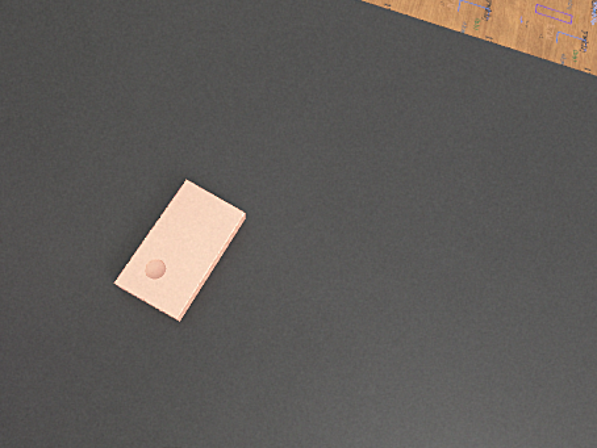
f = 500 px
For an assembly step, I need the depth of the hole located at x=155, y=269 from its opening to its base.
0.3 cm
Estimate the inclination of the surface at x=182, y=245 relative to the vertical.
90 deg
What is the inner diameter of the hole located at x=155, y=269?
1.1 cm
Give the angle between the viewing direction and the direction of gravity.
19 deg
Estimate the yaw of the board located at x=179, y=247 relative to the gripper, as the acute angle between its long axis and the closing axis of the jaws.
62 deg
